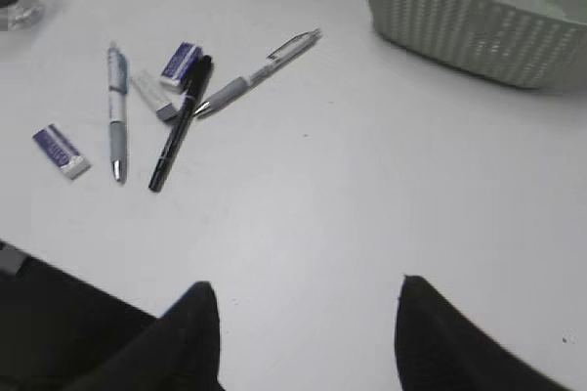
- Which side border of the image, right or left, has more space between it and the pens at column 178, row 127?
= right
- Suppose a robot drags the pens at column 178, row 127 a little to the left. Relative to the image, is that toward the centre or away from the centre?
= away from the centre
- Suppose the planner flips the frame vertically. Which side, left or right, holds the basket at column 488, row 39?
= right
